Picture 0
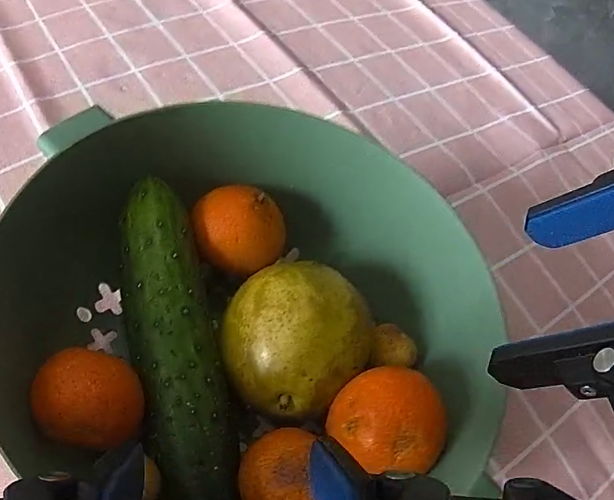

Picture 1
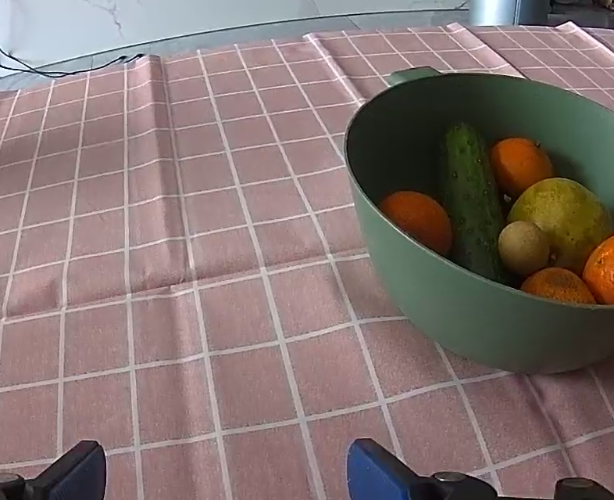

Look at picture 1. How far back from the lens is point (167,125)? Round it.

45 centimeters

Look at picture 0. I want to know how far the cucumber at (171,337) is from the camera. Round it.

22 centimeters

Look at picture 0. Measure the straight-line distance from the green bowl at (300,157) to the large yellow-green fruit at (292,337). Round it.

9 centimeters

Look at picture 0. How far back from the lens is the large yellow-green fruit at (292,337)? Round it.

21 centimeters

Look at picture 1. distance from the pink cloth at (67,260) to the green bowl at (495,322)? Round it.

25 centimeters

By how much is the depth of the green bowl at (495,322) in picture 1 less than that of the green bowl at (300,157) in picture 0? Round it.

4 centimeters

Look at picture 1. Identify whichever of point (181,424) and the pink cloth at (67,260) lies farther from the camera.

The pink cloth at (67,260)

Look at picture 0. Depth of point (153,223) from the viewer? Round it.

23 centimeters

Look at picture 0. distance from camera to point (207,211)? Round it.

25 centimeters

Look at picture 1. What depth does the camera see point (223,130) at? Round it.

45 centimeters

